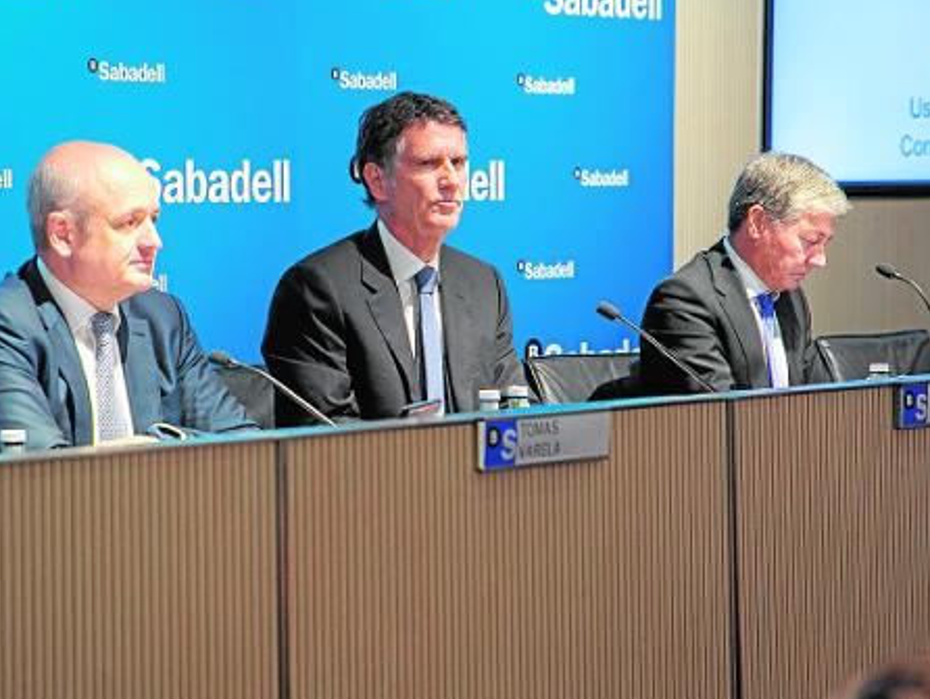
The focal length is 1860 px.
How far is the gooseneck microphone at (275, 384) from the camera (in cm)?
321.5
